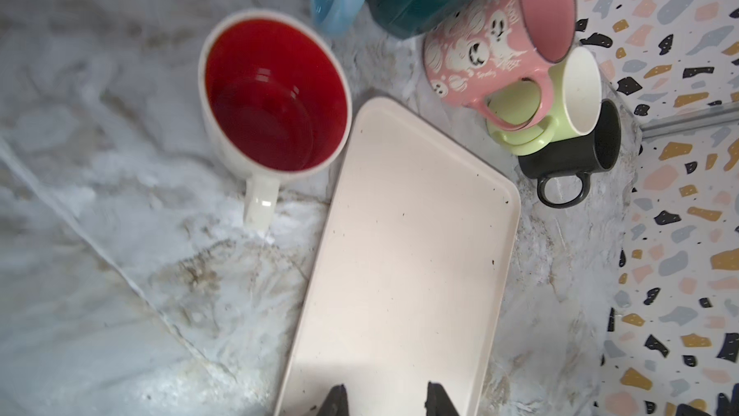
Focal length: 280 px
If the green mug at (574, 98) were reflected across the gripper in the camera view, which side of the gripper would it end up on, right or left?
Left
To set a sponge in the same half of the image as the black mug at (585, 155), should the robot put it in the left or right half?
Right
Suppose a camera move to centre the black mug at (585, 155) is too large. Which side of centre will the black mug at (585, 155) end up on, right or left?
Left
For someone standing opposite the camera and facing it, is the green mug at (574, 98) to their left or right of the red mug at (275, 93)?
Left
